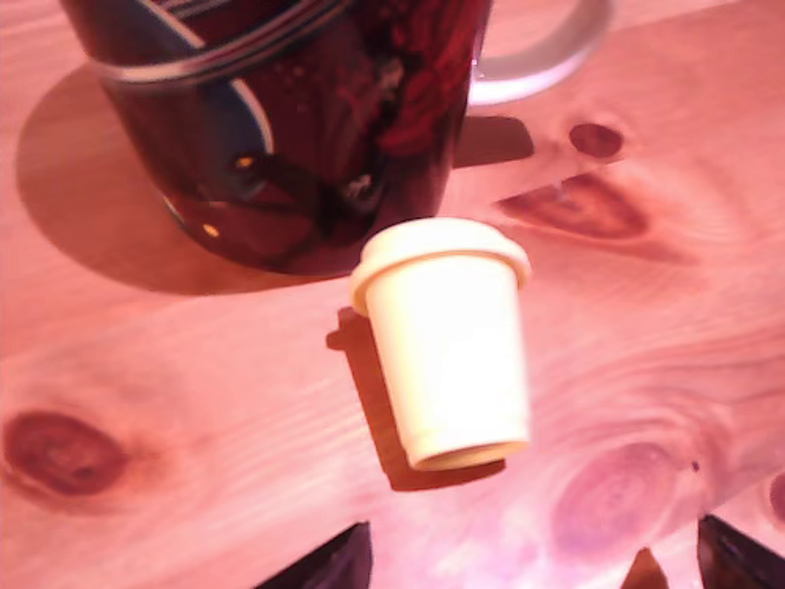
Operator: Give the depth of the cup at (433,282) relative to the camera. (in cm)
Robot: Its depth is about 13.1 cm.
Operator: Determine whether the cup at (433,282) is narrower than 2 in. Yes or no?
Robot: yes
